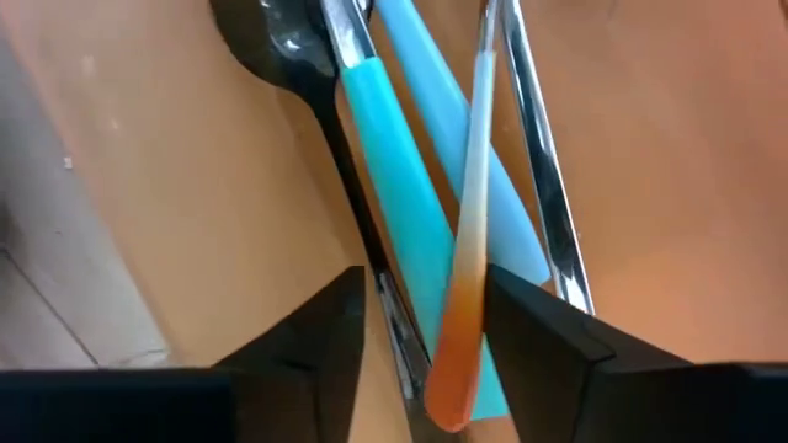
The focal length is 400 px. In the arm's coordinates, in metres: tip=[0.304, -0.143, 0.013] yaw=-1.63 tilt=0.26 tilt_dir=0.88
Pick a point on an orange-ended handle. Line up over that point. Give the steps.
Orange-ended handle: at (467, 309)
Spot straight below the gripper: (431, 287)
Offset right in the picture ≈ 0.010 m
Offset up in the picture ≈ -0.002 m
Picture right, in the arm's axes = (cos(yaw), sin(yaw)) = (cos(-1.63), sin(-1.63)) = (-0.059, -0.998)
Picture up, in the arm's axes = (-sin(yaw), cos(yaw)) = (0.998, -0.059)
Move = offset right × picture right + offset up × picture up = 0.010 × (-0.059, -0.998) + (-0.002) × (0.998, -0.059) = (-0.003, -0.010) m
Target = tip + move = (0.304, -0.143) + (-0.003, -0.010) = (0.301, -0.153) m
Length of the move = √((-0.003)² + (-0.010)²) = 0.010 m
Already lined up (within 0.02 m)? 0.010 < 0.02, so yes
